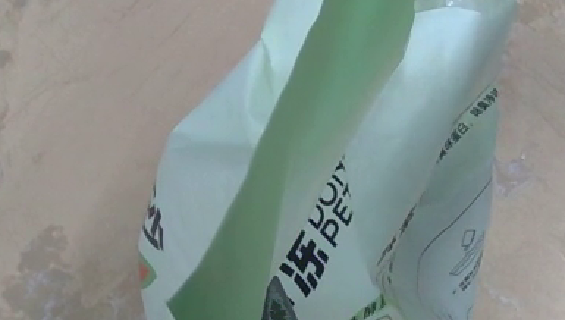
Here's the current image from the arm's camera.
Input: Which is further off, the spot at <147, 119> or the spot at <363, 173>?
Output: The spot at <147, 119>
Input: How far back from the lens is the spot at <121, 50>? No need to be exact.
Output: 485 mm
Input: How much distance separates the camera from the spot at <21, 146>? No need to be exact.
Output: 451 mm
